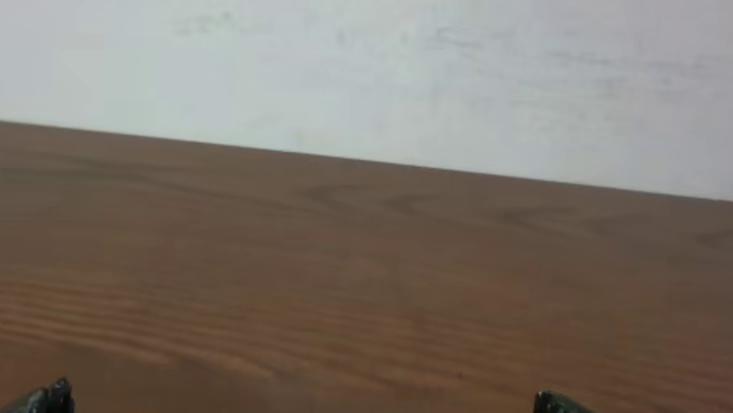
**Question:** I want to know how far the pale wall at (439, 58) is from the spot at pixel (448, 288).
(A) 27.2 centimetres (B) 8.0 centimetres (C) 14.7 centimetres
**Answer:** A

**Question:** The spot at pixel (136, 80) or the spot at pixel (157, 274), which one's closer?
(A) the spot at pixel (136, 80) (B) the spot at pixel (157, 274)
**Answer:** B

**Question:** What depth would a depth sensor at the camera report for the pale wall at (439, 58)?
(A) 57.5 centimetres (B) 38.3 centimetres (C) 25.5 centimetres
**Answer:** A

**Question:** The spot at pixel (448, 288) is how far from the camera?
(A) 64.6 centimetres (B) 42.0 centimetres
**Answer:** B

